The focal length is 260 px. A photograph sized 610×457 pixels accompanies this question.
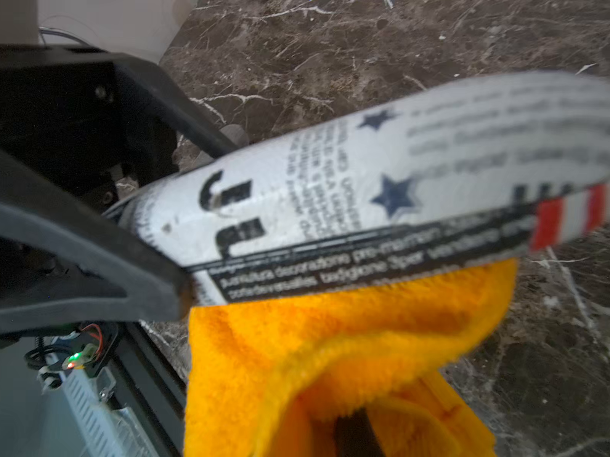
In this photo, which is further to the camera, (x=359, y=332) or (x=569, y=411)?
(x=569, y=411)

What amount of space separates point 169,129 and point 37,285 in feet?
0.248

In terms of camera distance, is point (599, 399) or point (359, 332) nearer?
point (359, 332)

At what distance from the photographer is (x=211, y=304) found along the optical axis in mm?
77

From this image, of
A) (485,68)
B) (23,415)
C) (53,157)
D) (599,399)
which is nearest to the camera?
(53,157)

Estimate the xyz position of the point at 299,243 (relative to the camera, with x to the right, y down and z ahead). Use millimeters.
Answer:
(-1, 3, 56)

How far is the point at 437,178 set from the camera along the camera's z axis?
0.139ft

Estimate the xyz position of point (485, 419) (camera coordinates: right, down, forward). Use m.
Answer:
(0.129, 0.127, 0.177)

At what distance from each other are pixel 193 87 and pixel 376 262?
541 millimetres

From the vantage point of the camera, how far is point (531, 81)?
42 millimetres

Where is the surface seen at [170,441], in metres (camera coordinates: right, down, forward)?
(-0.142, 0.211, 0.280)

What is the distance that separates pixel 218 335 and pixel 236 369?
0.013 meters

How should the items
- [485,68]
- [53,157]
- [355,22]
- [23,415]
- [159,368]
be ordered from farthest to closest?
1. [23,415]
2. [355,22]
3. [159,368]
4. [485,68]
5. [53,157]

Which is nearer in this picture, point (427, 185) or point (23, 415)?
point (427, 185)

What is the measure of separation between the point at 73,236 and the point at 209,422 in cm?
7.2

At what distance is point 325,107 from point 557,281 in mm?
286

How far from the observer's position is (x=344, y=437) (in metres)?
0.061

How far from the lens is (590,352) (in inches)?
6.45

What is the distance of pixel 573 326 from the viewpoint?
0.561ft

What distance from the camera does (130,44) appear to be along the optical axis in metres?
0.567

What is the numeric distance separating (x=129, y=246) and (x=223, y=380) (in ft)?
0.177

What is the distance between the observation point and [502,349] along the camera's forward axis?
7.25 inches

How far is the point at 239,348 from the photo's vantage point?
8.8 centimetres
